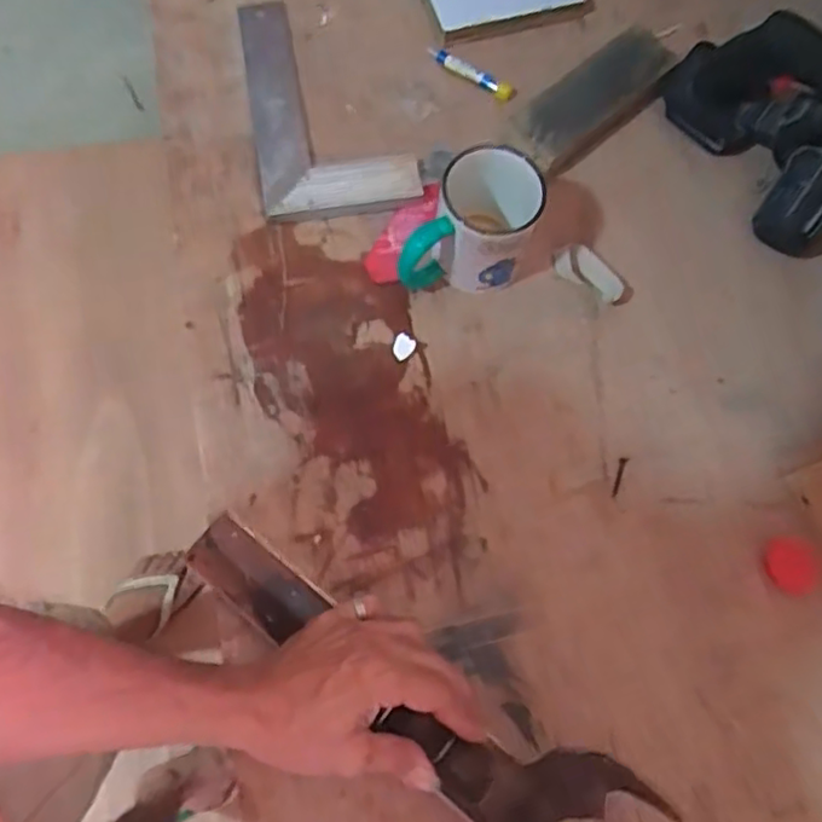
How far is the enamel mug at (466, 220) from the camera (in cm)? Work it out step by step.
Endpoints: (499, 145), (426, 288)
Actual size ≈ 12.9 cm
Size in pixels = sqrt((499 - 426)^2 + (288 - 145)^2) = 161 px
Focal length ≈ 740 px
Distance = focal length * actual size / size in pixels = 740 * 12.9 / 161 = 59.3 cm
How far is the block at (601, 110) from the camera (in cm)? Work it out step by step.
Endpoints: (519, 149), (662, 36)
Actual size ≈ 16.8 cm
Size in pixels = sqrt((662 - 519)^2 + (149 - 36)^2) = 182 px
Distance = focal length * actual size / size in pixels = 740 * 16.8 / 182 = 68.3 cm
